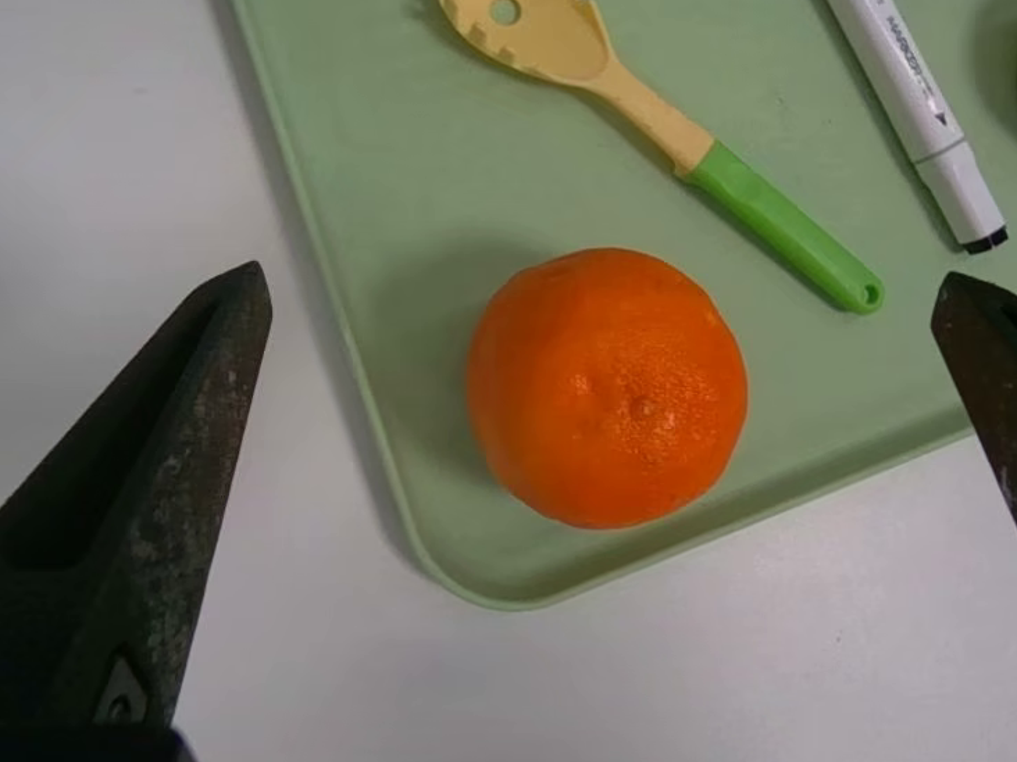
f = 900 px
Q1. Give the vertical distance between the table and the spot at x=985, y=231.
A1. Roughly 1.5cm

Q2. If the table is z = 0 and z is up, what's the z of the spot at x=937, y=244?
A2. Roughly 0.0cm

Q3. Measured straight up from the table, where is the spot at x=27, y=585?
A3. Roughly 19.1cm

